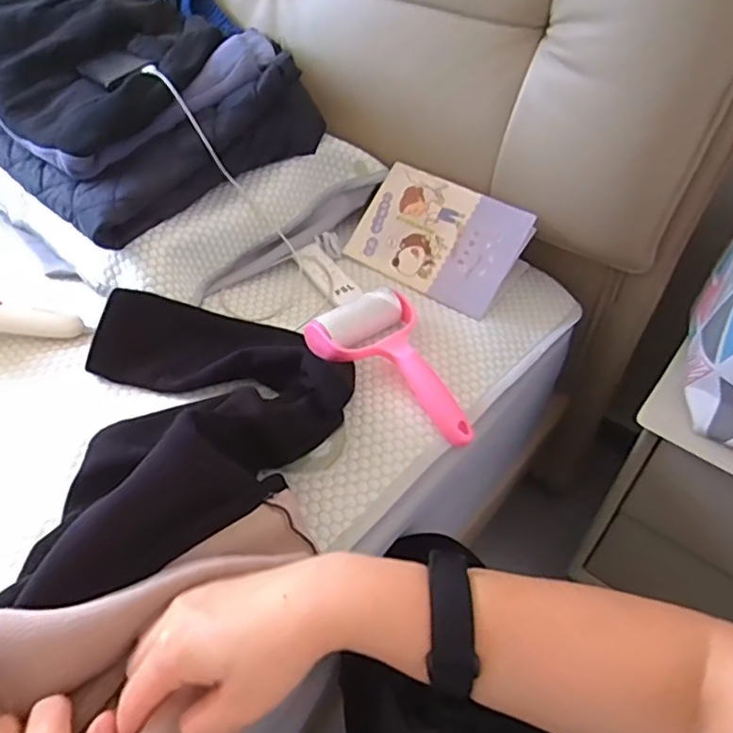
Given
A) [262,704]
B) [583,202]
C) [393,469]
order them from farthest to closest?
1. [583,202]
2. [393,469]
3. [262,704]

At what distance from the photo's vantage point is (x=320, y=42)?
81.3cm

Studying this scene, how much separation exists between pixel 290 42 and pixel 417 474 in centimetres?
63.1

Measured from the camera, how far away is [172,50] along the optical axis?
717 mm

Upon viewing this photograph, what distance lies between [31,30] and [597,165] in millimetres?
752

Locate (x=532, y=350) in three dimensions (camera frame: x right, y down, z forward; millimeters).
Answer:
(187, -19, 708)

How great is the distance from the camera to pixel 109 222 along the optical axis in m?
0.624

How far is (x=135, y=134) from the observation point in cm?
65.4

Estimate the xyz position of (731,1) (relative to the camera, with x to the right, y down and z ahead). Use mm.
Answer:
(323, -324, 543)

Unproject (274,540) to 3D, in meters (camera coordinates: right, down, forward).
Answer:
(-0.064, 0.119, 0.433)

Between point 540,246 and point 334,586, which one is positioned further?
point 540,246

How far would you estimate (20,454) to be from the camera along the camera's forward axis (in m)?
0.556

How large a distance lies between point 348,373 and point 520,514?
1.908 ft

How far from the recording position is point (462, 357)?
0.675 meters

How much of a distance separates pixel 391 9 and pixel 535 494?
0.785 meters

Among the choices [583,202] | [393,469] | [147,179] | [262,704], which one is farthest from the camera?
[583,202]

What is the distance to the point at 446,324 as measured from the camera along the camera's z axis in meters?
0.706

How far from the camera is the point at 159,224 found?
2.197 feet

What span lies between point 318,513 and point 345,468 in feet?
0.174

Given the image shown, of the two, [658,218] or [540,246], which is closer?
[658,218]

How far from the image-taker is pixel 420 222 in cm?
76.5

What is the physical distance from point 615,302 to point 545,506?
432 millimetres

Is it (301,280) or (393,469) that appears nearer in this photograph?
(393,469)
